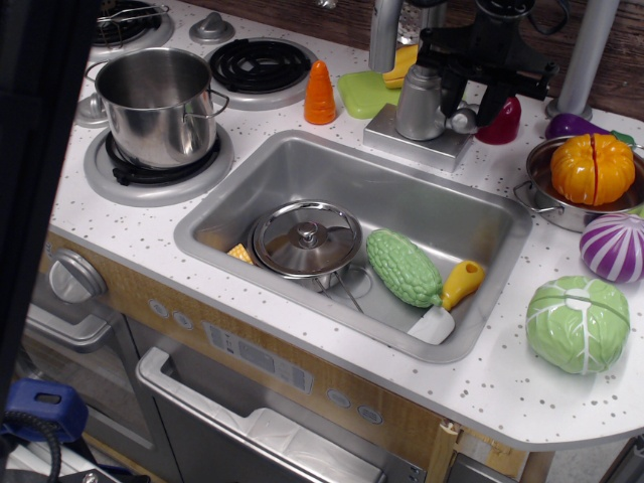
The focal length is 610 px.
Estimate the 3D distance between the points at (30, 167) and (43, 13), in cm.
3.6
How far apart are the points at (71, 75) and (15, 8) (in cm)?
2.0
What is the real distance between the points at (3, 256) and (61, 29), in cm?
5.7
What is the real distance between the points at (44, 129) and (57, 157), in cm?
0.9
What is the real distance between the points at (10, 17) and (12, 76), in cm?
1.2
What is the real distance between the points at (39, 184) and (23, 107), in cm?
2.1
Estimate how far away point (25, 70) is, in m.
0.134
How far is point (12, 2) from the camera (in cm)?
12.7
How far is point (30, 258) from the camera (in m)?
0.159
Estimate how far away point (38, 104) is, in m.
0.140
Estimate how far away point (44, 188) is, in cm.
15.2
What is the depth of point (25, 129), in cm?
14.0
